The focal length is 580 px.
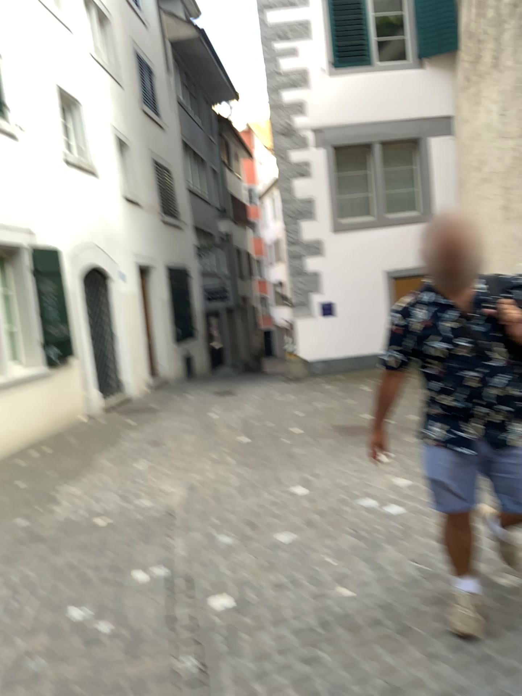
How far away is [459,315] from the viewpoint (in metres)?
2.26

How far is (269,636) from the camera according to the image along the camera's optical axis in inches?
98.7

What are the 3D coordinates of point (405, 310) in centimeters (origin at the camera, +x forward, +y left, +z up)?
(237, -59, 12)

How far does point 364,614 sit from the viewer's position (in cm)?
254

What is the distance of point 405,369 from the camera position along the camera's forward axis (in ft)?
7.91

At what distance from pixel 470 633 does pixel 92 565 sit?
2255mm

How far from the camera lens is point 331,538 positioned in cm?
339

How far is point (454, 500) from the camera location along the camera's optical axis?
2264 millimetres

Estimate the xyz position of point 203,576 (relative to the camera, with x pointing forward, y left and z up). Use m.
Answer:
(3.20, 0.31, -1.30)

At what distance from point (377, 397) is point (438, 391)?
0.29 m

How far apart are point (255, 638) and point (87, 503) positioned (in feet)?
8.94

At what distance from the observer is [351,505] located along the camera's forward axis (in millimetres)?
3846

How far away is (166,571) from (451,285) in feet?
7.51

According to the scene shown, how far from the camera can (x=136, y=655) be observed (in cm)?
250

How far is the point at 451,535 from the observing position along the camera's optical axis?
3023 millimetres

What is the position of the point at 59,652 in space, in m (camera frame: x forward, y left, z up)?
(2.58, 0.89, -1.39)
